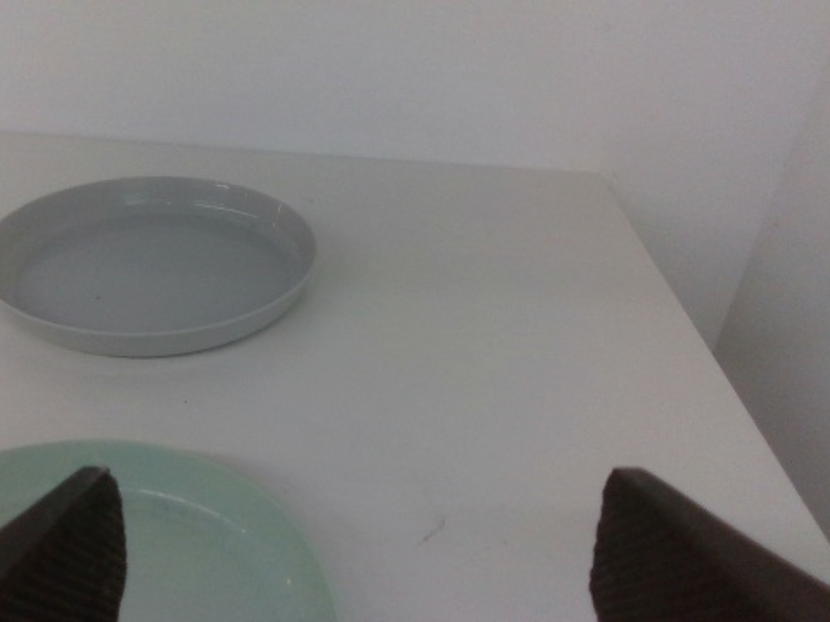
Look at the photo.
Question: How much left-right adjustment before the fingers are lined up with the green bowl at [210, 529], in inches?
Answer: 2.0 in to the left

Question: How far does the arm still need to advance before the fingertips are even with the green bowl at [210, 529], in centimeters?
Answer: 14.7 cm

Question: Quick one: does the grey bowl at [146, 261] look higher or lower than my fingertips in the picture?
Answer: higher

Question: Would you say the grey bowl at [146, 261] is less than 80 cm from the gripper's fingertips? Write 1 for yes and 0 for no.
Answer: 1

